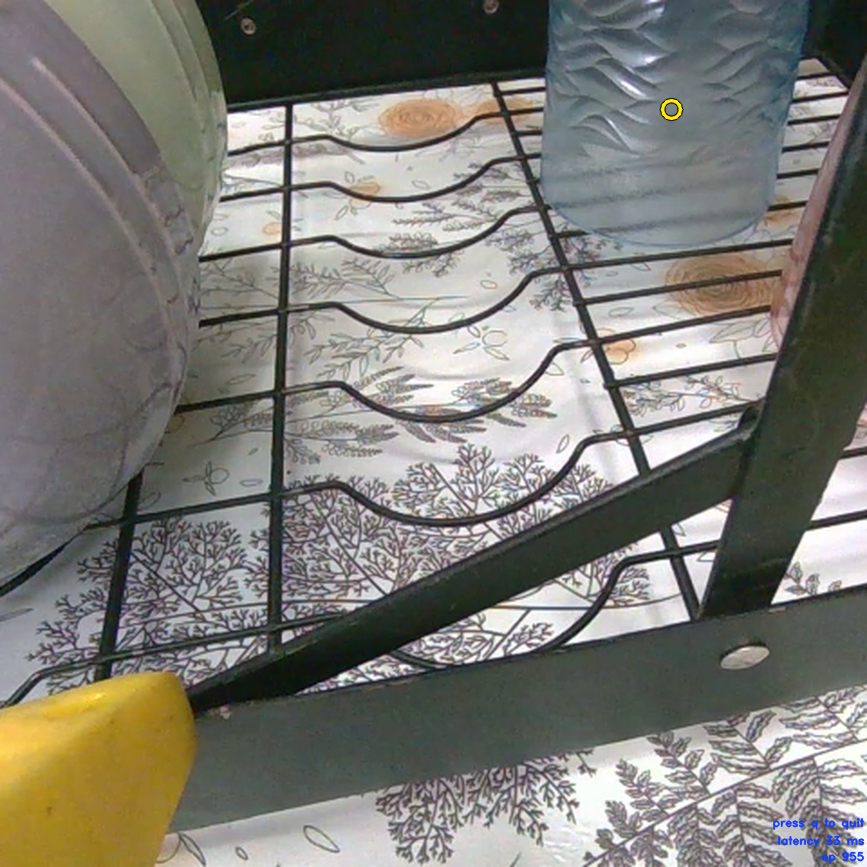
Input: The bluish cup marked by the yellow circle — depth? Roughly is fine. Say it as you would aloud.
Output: twenty-one centimetres
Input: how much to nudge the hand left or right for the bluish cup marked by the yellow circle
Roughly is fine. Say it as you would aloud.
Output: right four centimetres
